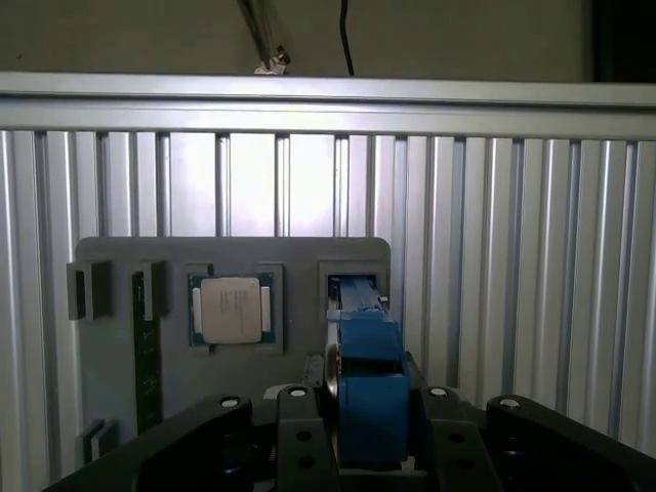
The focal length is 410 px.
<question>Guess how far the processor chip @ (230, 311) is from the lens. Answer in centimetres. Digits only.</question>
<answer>25.2</answer>
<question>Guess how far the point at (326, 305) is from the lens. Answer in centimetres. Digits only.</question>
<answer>25.9</answer>
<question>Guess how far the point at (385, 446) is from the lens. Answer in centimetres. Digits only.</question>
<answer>11.8</answer>
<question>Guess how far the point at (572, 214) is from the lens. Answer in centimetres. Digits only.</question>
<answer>27.6</answer>
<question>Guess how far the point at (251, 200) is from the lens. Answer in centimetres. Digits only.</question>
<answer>26.8</answer>
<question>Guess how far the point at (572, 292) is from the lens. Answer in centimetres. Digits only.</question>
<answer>28.0</answer>
